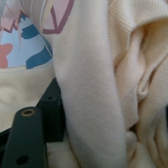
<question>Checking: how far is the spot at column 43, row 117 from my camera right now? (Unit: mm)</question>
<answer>76 millimetres</answer>
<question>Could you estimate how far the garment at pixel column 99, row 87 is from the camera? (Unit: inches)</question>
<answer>2.5 inches</answer>
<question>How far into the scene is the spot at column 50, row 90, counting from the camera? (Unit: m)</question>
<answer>0.083 metres</answer>
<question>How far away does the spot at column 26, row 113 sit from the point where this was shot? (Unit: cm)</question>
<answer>7.4 centimetres</answer>
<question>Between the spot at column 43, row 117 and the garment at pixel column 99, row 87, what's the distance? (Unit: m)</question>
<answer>0.034 metres</answer>
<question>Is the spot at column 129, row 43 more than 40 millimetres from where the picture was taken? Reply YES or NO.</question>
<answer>YES</answer>
